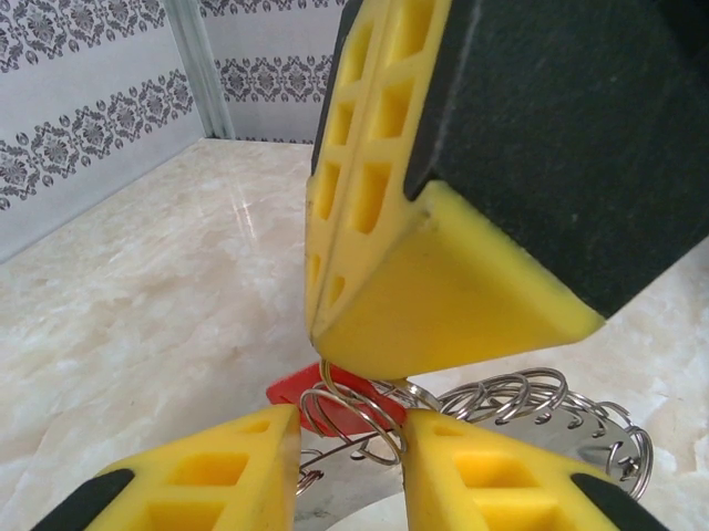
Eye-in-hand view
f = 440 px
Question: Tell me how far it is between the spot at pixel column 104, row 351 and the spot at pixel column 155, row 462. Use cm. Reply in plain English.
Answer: Estimated: 33.3 centimetres.

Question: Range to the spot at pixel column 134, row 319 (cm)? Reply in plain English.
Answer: It's roughly 38.0 centimetres from the lens.

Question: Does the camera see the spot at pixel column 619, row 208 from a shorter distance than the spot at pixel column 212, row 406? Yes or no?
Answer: Yes

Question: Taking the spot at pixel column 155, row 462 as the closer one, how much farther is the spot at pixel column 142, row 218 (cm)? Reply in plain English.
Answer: The spot at pixel column 142, row 218 is farther by 46.3 centimetres.

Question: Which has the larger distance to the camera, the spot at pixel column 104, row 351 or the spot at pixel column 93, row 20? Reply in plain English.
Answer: The spot at pixel column 93, row 20, I'd say.

